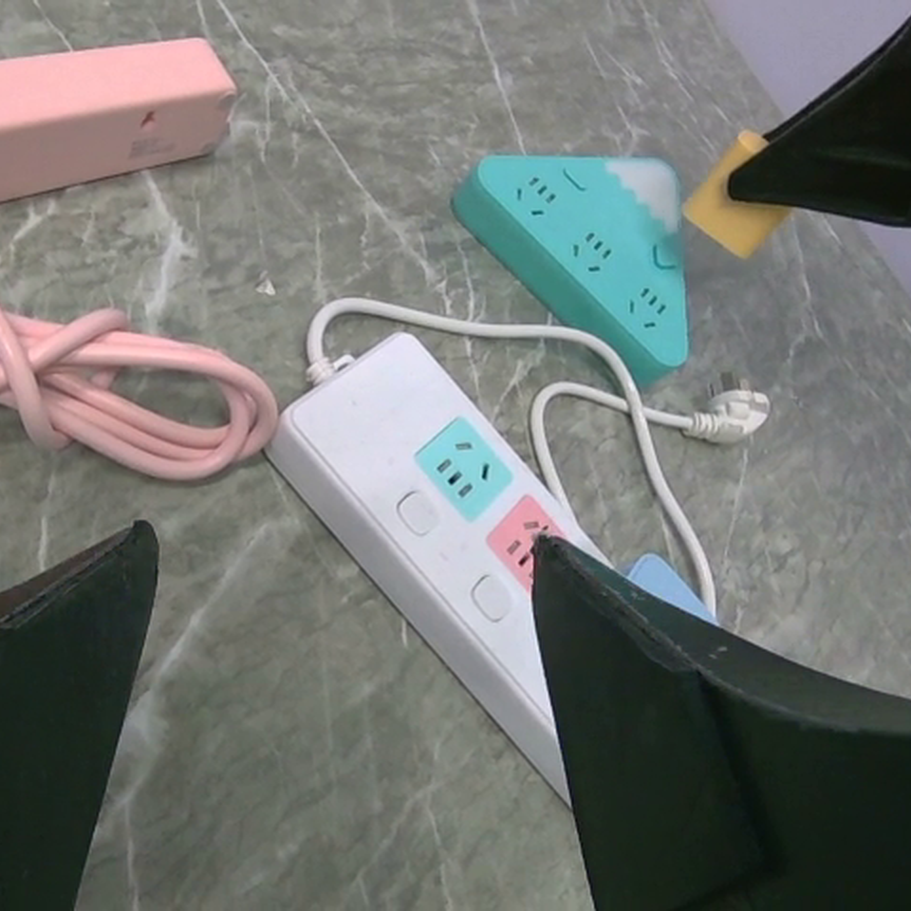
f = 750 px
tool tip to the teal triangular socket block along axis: 27 centimetres
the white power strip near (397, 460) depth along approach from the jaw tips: 10 centimetres
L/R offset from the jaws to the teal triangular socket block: right 12 centimetres
